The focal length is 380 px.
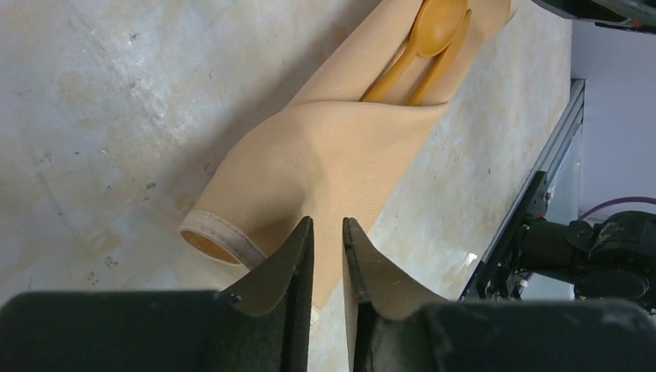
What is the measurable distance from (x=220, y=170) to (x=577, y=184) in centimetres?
73.2

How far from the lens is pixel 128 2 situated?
0.12 meters

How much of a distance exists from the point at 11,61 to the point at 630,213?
1.605ft

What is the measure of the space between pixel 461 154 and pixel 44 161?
283mm

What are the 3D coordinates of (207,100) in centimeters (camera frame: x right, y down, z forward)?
(-4.5, -3.2, 14.2)

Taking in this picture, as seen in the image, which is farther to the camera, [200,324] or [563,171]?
[563,171]

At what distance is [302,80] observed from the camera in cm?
17.4

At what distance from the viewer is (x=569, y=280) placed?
0.40 metres

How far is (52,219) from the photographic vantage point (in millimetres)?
113

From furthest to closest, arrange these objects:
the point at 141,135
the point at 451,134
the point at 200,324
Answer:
the point at 451,134
the point at 141,135
the point at 200,324

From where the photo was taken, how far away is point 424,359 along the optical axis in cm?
3.6

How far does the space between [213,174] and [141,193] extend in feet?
0.09

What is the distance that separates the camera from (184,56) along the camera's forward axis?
13.3cm

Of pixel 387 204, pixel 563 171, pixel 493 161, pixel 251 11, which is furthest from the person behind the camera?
pixel 563 171

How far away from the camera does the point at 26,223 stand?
10.9cm

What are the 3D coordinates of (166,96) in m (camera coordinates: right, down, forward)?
(-0.056, -0.031, 0.131)

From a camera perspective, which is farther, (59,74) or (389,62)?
(389,62)

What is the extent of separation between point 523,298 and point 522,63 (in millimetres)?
287

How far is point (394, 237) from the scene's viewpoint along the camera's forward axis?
10.23 inches

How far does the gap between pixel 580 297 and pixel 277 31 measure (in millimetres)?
402

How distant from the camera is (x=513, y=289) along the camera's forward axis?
44.6 centimetres

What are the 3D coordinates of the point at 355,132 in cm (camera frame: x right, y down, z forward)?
(1.2, -2.3, 16.7)

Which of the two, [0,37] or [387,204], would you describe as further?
[387,204]
